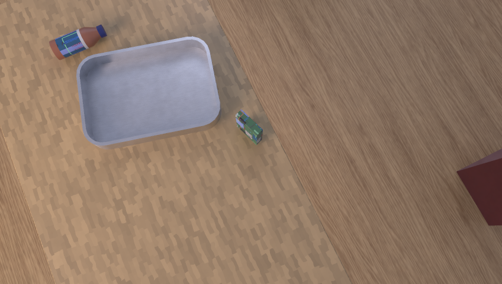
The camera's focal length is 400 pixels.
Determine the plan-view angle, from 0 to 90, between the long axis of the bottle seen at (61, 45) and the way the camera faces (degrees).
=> 65
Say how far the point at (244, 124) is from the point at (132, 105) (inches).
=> 11.7
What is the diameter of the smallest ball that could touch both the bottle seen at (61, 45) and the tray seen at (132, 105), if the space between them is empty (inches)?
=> 1.4
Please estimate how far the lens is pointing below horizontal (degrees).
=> 77
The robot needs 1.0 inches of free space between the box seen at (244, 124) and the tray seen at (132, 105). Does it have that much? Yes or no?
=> yes
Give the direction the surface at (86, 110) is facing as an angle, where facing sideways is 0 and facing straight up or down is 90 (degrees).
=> 1
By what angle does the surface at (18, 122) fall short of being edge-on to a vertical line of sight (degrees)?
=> 90
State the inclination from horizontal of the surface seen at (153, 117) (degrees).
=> 0
